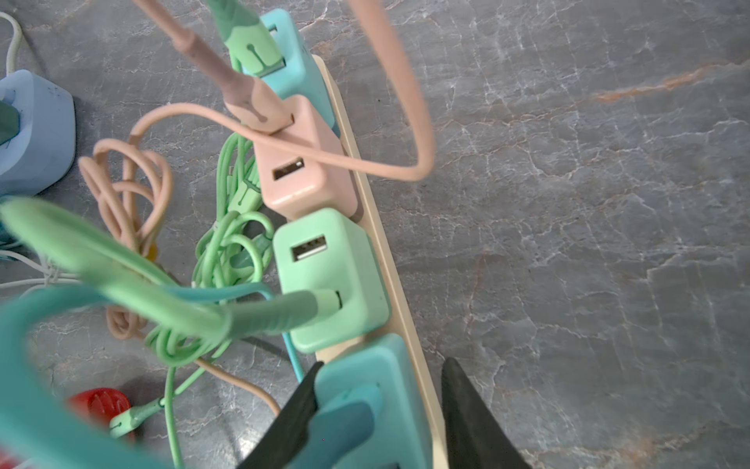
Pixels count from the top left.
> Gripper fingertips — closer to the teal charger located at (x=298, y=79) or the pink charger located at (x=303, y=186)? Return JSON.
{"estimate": "pink charger"}
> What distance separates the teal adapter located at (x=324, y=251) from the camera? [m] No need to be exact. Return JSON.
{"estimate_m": 0.10}
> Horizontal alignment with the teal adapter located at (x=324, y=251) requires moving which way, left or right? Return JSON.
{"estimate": "left"}
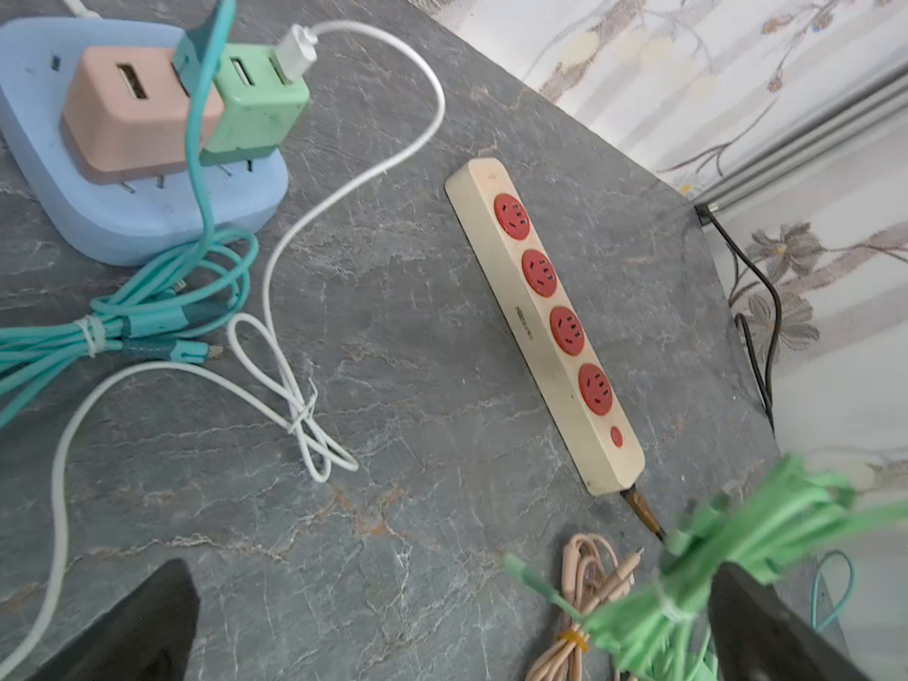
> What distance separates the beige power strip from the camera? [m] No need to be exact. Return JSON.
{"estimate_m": 0.35}
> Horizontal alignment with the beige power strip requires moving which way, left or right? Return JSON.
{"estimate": "right"}
